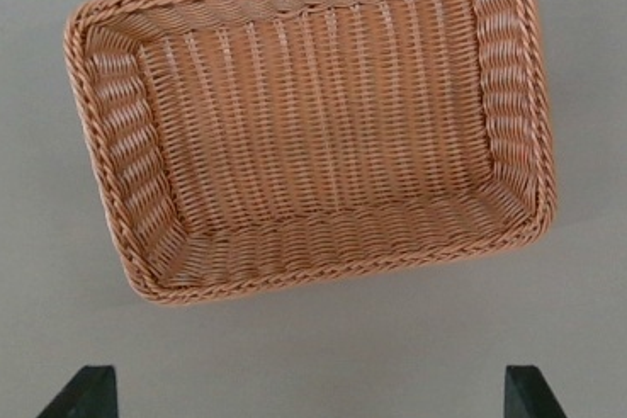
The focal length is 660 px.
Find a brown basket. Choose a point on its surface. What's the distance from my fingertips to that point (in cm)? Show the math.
Where the fingertips would meet: pixel (312, 380), depth ≈ 16.4 cm
Brown basket: pixel (323, 119), depth ≈ 54.9 cm
Ahead = object depth - fingertip depth = 54.9 - 16.4 = 38.5 cm
Right of the fingertips ≈ -1.5 cm
Down from the fingertips ≈ -7.2 cm
Straight-line distance = √(ahead² + right² + down²) = √(38.5² + (-1.5)² + (-7.2)²) = 39.2 cm
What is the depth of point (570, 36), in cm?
55.1
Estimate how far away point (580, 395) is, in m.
0.623
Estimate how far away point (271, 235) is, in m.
0.554
